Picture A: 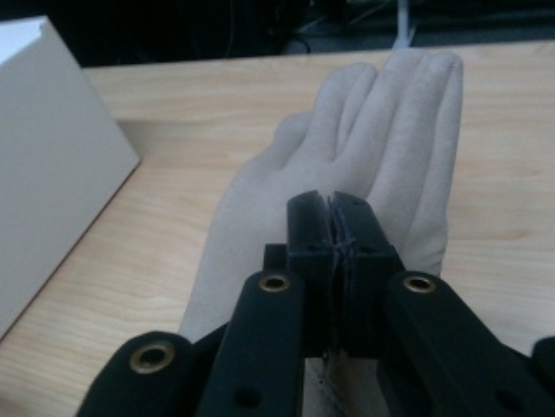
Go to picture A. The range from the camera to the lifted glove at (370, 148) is 12.5 cm.
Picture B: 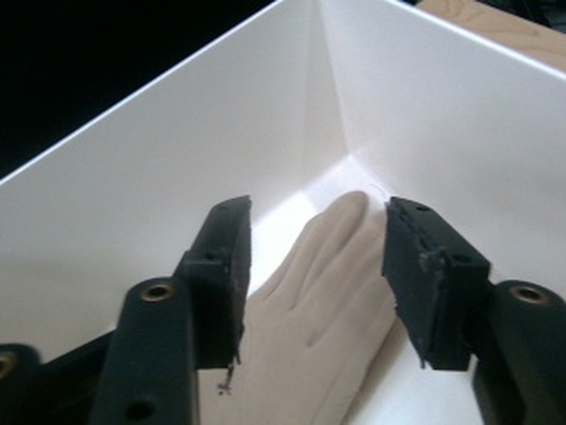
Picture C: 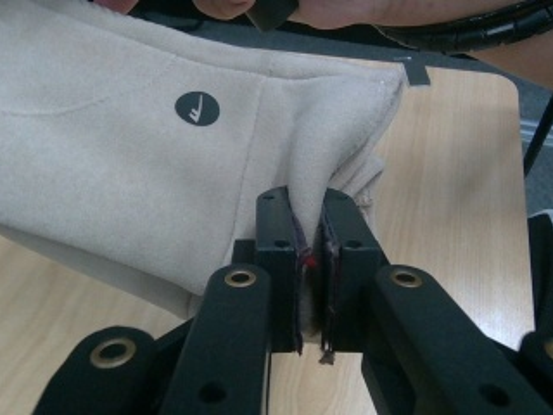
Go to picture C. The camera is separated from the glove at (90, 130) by 12.5 cm.
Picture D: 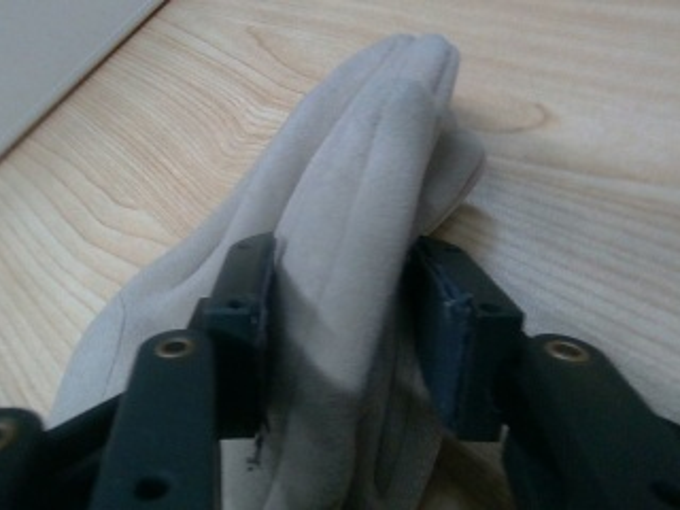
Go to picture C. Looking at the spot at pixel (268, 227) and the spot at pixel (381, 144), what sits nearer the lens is the spot at pixel (268, 227).
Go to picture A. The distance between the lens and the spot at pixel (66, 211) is 32.2 cm.
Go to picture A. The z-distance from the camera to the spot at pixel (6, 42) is 32.5 cm.
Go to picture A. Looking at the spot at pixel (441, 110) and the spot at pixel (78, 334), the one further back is the spot at pixel (78, 334).
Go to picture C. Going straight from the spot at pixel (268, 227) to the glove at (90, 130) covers 7.9 cm.
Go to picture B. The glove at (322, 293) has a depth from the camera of 21.9 cm.
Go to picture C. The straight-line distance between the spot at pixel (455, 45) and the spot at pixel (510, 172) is 17.3 cm.
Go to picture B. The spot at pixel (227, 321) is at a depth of 8.1 cm.
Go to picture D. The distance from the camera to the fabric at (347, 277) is 8.8 cm.
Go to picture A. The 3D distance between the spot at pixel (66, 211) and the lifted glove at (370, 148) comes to 28.8 cm.
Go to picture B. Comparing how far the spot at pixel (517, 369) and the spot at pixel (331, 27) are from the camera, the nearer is the spot at pixel (517, 369).
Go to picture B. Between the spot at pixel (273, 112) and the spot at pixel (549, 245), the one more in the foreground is the spot at pixel (549, 245).
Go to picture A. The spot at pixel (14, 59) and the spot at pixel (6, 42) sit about 7.9 cm from each other.
